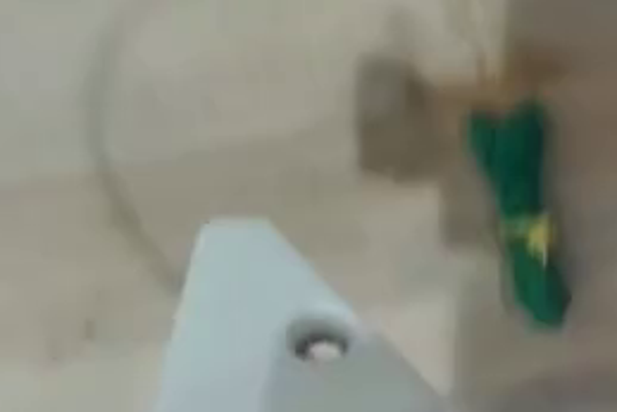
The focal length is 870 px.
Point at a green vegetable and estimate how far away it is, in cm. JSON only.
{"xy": [518, 210], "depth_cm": 41.3}
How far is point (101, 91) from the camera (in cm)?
42.2
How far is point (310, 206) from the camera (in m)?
0.423
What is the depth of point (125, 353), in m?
0.427
